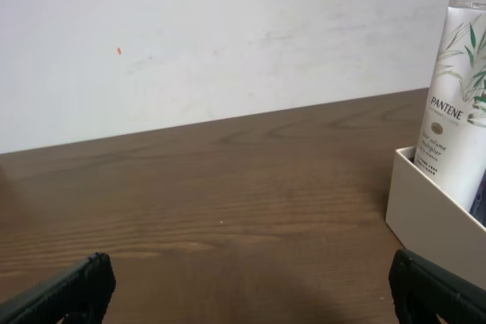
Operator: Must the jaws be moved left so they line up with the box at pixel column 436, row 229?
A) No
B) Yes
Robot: A
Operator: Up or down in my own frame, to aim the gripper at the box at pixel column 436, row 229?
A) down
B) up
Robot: A
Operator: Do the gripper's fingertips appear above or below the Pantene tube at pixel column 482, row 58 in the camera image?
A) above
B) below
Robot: B
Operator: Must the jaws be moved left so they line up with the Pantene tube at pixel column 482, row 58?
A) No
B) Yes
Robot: A
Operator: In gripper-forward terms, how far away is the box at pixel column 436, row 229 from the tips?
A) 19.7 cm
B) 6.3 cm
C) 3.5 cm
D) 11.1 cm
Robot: D
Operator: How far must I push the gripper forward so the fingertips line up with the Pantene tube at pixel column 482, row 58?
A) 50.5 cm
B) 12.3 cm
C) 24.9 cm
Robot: B
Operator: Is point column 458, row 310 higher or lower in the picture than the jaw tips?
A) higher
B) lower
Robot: B
